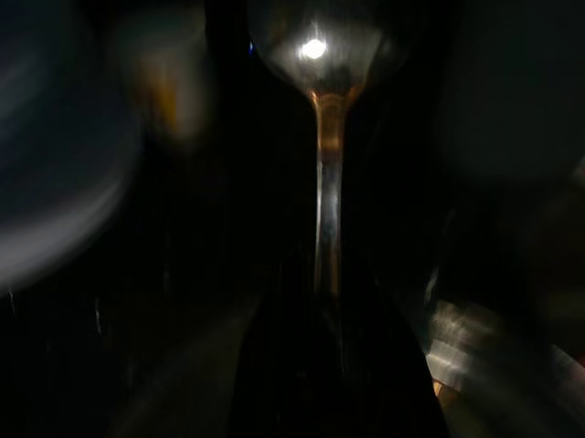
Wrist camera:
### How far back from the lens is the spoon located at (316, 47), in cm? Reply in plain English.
The spoon located at (316, 47) is at a depth of 11.0cm.

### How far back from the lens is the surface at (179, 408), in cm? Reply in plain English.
The surface at (179, 408) is at a depth of 15.8cm.

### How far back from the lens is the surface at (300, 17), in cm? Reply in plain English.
The surface at (300, 17) is at a depth of 11.1cm.

